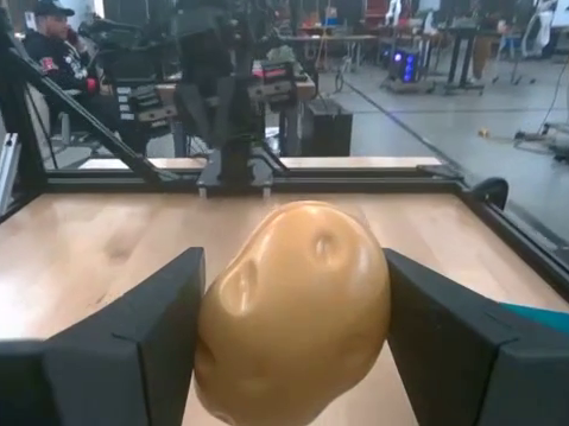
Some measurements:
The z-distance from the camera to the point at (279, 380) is 0.08 m.
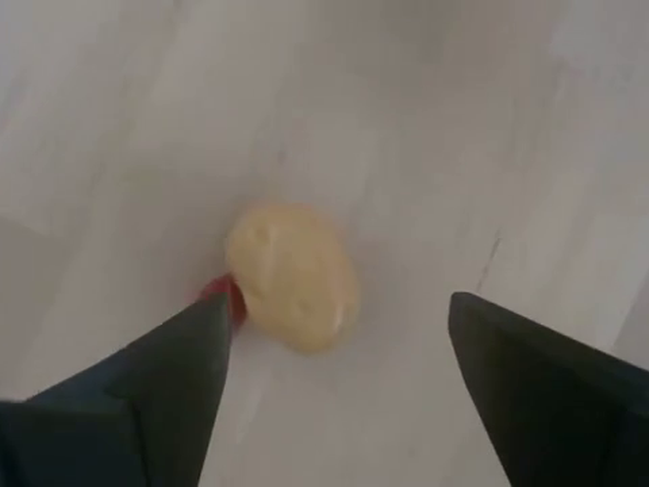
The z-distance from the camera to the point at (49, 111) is 0.16 m.
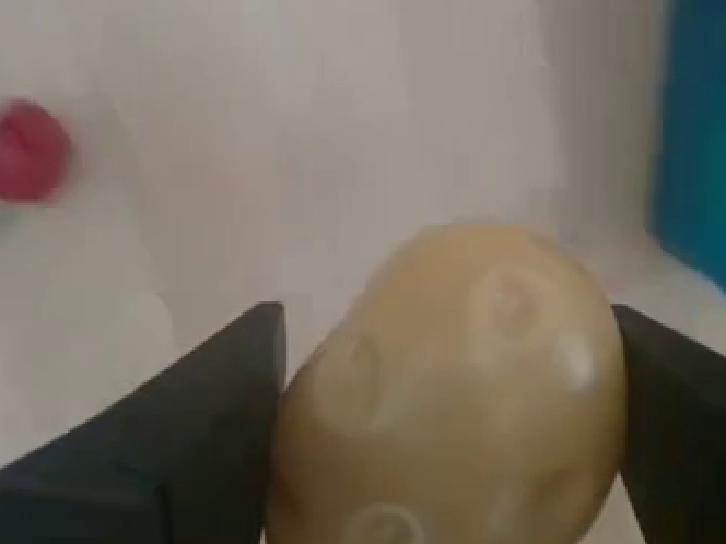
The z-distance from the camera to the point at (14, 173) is 0.19 m.
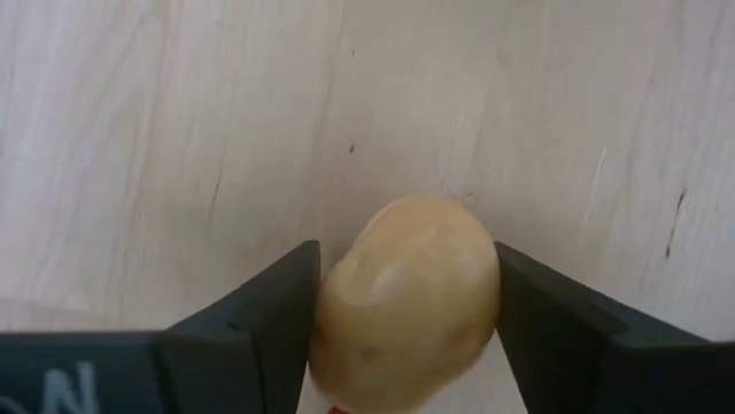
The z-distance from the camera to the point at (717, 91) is 0.11 m.
